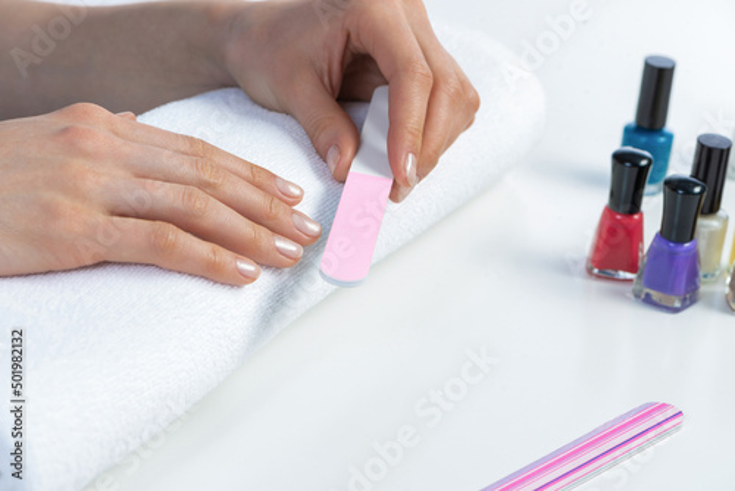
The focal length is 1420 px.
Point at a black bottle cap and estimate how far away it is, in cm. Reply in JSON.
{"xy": [654, 91], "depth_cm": 70.1}
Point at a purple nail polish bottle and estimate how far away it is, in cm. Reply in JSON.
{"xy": [673, 249], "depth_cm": 61.7}
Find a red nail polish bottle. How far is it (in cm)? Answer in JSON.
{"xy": [622, 218], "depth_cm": 64.1}
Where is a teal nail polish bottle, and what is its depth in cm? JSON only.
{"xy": [653, 119], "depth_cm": 71.0}
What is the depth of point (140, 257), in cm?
56.9
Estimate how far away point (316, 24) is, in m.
0.664
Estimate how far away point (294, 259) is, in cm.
59.2
